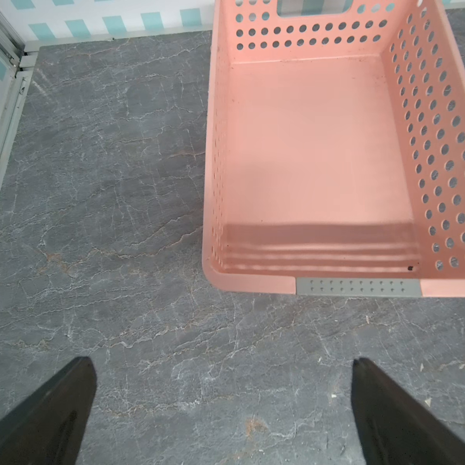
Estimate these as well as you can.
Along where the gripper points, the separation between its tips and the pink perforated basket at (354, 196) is 7.7 in.
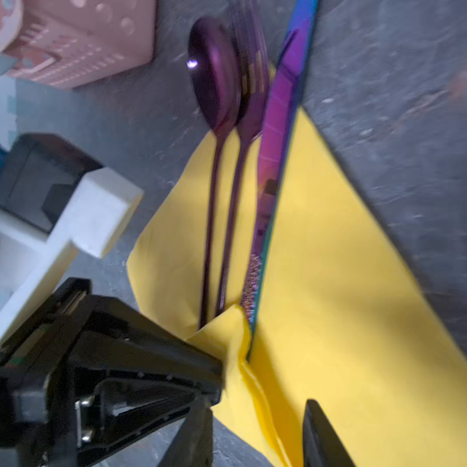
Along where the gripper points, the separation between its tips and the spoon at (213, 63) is 4.5 in.
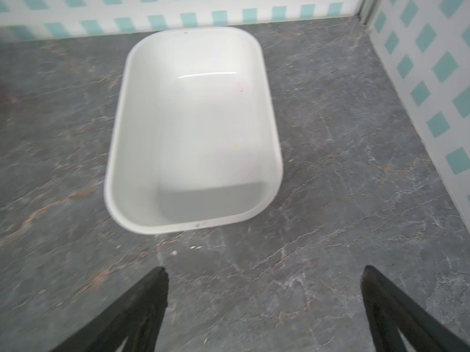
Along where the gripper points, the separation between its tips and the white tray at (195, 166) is 6.6 in.
